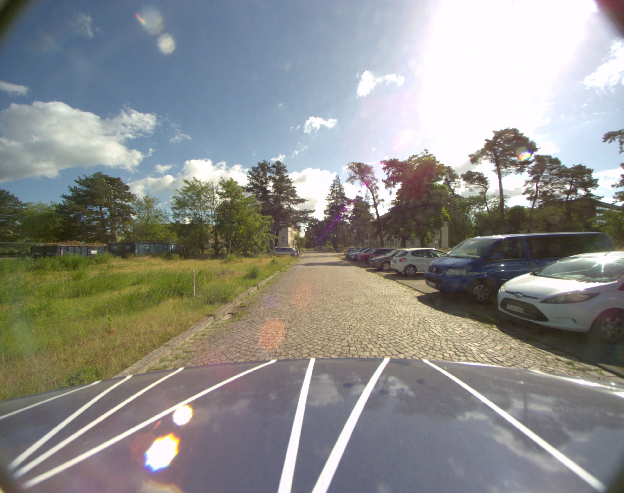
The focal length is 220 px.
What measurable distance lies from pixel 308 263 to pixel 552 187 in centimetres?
6320

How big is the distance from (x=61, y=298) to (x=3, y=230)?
89241mm

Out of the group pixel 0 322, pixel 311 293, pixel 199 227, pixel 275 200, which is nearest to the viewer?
pixel 0 322

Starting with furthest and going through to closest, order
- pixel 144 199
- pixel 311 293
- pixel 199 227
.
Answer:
pixel 144 199 → pixel 199 227 → pixel 311 293

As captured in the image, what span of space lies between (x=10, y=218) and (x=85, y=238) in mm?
20066

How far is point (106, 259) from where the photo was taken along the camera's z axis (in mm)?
15974

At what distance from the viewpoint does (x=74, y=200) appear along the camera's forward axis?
1788 inches

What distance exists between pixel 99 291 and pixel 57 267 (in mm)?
10359

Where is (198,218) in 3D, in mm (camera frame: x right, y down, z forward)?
(-13555, -3589, 25950)

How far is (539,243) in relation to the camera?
611cm

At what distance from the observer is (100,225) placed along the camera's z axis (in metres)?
44.7

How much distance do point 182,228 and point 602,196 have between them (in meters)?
69.2

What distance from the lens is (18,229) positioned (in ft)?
189

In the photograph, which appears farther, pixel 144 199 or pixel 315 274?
pixel 144 199

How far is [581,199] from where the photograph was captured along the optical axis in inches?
1624

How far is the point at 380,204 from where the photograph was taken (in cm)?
4693

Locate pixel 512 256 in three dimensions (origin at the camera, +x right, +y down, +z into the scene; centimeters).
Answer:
(591, 24, 650)

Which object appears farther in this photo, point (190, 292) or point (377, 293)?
point (377, 293)

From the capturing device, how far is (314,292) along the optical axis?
826cm

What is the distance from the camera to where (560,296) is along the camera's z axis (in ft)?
13.3

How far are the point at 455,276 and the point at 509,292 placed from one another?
4.86 feet

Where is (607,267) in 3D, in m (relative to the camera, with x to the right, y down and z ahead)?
(5.77, 0.36, 4.30)

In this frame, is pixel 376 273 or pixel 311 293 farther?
pixel 376 273
